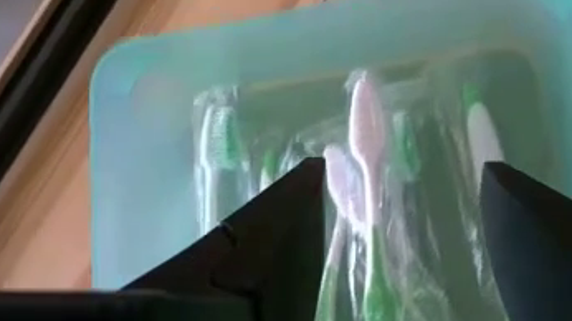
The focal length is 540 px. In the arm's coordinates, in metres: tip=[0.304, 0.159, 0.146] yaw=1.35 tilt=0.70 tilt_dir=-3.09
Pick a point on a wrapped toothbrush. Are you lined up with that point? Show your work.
Wrapped toothbrush: pixel (359, 136)
Going straight down, the gripper lands at: (447, 239)
Offset right in the image ≈ -0.028 m
Offset up in the image ≈ 0.036 m
Image right, in the arm's axes = (cos(yaw), sin(yaw)) = (cos(1.35), sin(1.35)) = (0.219, 0.976)
Image up, in the arm's axes = (-sin(yaw), cos(yaw)) = (-0.976, 0.219)
Move = offset right * image right + offset up * image up = -0.028 * (0.219, 0.976) + 0.036 * (-0.976, 0.219) = (-0.041, -0.019) m
New position = tip + move = (0.304, 0.159) + (-0.041, -0.019) = (0.263, 0.140) m
Length of the move = sqrt((-0.041)^2 + (-0.019)^2) = 0.045 m
Lined up (within 0.02 m)? 0.045 >= 0.02, so no
